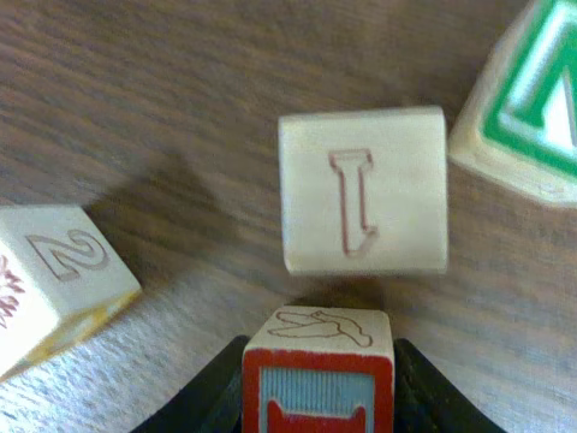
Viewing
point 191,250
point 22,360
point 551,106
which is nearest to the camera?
point 551,106

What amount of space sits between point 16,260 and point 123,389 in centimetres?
5.3

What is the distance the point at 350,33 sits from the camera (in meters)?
0.10

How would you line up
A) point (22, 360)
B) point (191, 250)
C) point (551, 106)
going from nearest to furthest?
point (551, 106) → point (22, 360) → point (191, 250)

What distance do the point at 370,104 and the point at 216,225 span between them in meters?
0.05

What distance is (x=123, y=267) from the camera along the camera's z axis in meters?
0.11

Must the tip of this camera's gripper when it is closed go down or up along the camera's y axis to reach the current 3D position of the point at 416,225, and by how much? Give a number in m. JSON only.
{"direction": "up", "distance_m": 0.033}

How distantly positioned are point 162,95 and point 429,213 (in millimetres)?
83

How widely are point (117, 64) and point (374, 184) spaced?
8.8 centimetres

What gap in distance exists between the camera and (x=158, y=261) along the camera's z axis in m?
0.12

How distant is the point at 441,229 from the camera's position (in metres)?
0.07

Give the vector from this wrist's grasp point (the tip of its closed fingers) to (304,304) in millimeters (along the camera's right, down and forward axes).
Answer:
(-3, -10, 12)

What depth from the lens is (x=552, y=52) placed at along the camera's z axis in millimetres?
63

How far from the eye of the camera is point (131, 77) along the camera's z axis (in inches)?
4.53

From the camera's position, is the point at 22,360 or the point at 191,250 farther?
the point at 191,250

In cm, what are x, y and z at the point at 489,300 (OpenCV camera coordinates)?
(5.2, 2.2, 9.7)

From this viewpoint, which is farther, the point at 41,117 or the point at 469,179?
the point at 41,117

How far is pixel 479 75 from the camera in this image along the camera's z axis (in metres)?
0.10

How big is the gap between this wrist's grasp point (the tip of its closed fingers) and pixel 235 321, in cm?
2.8

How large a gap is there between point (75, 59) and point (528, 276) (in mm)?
140

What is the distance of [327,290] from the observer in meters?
0.10

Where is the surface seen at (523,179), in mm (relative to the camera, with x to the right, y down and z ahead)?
(51, -8, 81)

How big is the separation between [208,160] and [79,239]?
0.129 feet

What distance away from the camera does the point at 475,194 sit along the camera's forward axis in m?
0.10

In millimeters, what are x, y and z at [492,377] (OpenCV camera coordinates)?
(53, 42, 97)

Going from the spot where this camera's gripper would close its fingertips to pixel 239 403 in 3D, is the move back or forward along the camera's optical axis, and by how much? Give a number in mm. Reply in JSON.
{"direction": "back", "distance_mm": 19}

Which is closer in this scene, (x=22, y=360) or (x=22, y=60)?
(x=22, y=360)
